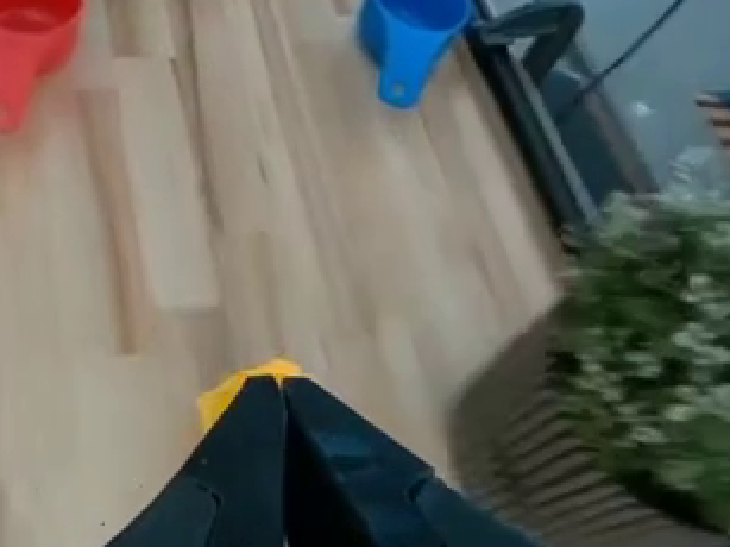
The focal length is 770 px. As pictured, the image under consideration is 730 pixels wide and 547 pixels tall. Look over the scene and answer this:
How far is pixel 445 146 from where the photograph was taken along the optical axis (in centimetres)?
59.7

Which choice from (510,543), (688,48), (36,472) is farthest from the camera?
(688,48)

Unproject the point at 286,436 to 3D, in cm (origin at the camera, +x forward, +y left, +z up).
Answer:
(8.4, 0.9, -1.8)

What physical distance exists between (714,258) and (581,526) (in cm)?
15.1

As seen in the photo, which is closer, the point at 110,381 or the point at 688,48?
the point at 110,381

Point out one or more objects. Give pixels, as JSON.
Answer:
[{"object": "yellow cup", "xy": [215, 405]}]

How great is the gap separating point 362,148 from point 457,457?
0.230 meters

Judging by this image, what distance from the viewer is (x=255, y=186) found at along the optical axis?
0.517m

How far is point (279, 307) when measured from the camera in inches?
18.79

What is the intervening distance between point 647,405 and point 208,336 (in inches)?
9.40

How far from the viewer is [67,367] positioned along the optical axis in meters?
0.409

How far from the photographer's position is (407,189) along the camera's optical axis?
1.844ft

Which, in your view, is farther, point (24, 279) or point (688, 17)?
point (688, 17)

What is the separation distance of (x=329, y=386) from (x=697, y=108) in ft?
6.709

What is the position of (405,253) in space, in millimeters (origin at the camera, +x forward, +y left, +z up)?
(533, -24, 13)

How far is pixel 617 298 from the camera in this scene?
33.6 centimetres

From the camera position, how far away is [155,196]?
48.7cm

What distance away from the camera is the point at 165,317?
1.465ft
